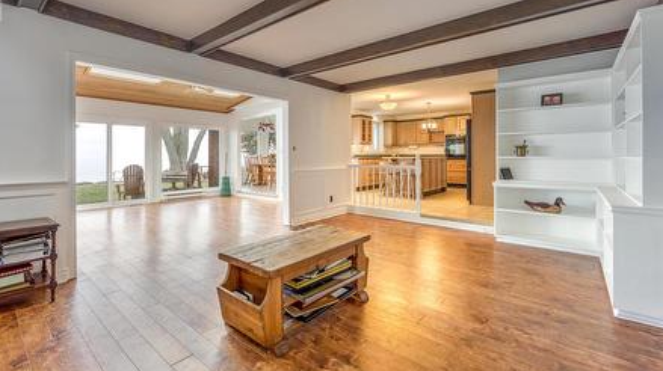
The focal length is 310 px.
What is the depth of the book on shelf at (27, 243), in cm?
252.7
